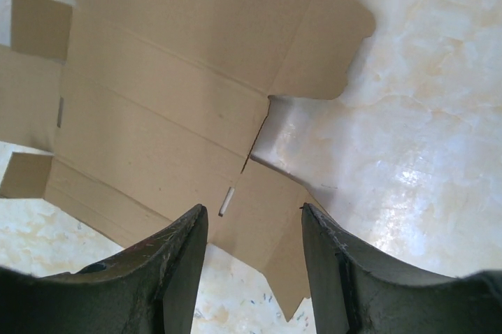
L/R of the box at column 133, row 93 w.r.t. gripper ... Left.
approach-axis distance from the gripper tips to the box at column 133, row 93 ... 134 mm.
